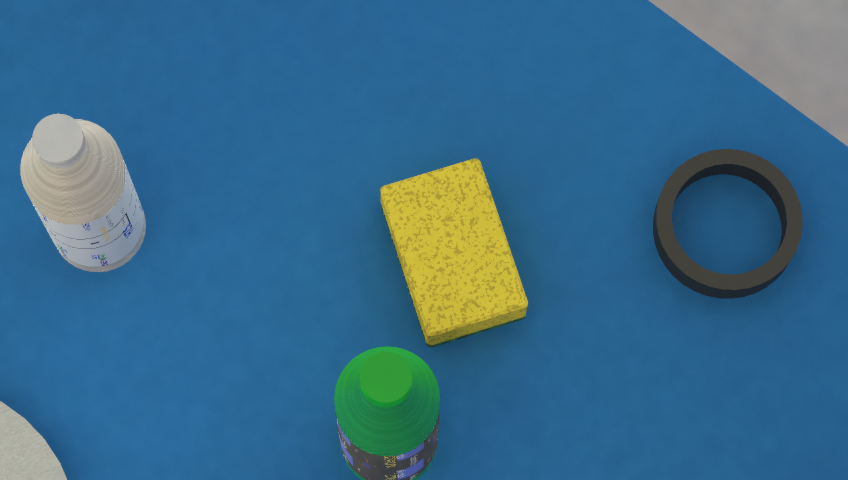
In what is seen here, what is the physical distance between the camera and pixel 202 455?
1.563 meters

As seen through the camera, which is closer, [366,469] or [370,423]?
[370,423]

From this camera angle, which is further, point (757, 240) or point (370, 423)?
point (757, 240)

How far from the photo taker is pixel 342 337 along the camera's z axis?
1585 millimetres

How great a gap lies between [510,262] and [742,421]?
0.607ft

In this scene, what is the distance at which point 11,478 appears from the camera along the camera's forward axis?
60.99 inches

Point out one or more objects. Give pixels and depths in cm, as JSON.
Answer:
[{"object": "sponge", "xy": [453, 252], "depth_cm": 156.3}, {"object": "bottle", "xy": [83, 193], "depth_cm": 145.2}]

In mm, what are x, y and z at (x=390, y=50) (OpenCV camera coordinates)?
(-23, -130, 1638)

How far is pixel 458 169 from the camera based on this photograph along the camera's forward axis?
1.578m

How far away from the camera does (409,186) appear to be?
1575 millimetres

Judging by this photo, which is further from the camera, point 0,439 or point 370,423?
point 0,439

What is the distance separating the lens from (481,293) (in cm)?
155.6

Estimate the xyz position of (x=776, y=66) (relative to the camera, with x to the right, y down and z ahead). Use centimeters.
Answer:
(29.5, -14.5, 200.6)

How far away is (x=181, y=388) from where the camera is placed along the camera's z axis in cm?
157.5

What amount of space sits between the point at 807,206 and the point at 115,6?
1.610ft

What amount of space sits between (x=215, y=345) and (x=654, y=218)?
0.304 metres

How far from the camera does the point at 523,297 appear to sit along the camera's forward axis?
1555 millimetres

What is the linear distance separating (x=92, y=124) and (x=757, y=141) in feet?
1.491
